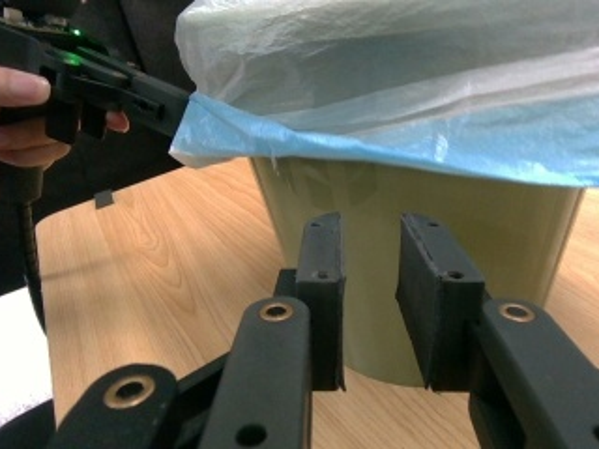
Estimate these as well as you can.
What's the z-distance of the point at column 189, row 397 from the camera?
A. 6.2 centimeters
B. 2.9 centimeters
A.
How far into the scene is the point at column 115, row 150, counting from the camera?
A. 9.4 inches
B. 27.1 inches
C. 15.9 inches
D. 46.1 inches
D.
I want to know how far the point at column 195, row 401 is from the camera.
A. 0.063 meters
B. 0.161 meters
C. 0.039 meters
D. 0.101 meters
A.
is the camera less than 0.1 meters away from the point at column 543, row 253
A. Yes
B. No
B.
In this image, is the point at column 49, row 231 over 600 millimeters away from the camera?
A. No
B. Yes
A.
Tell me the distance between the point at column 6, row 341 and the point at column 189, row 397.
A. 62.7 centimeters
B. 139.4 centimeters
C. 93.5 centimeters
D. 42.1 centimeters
B.
